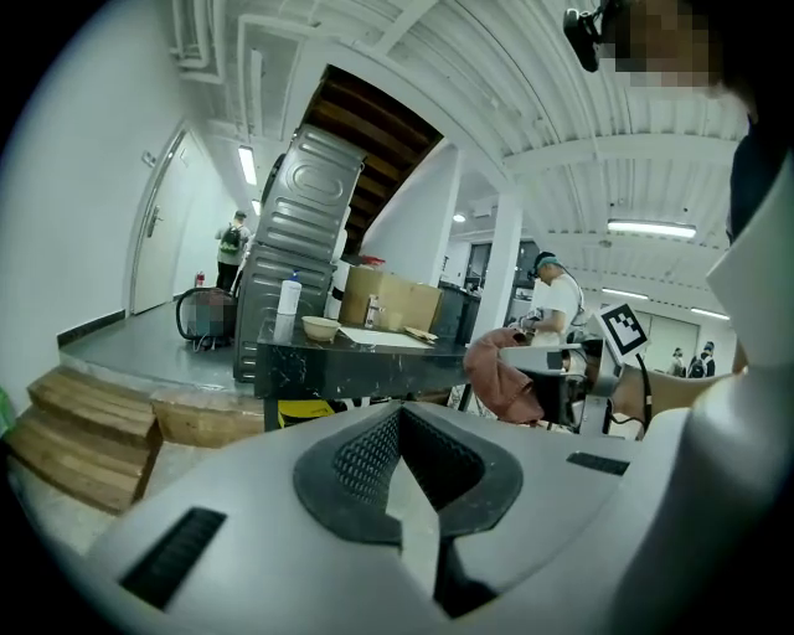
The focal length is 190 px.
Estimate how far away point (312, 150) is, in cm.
89.0
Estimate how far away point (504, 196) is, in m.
1.963
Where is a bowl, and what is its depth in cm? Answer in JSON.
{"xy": [321, 326], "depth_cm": 50.6}
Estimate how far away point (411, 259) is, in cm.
184.7
